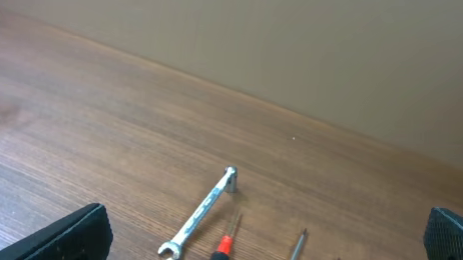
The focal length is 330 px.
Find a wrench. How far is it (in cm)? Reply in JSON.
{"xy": [171, 247], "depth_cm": 29.3}
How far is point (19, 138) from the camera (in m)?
0.380
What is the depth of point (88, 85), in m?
0.538
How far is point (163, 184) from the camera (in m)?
0.374
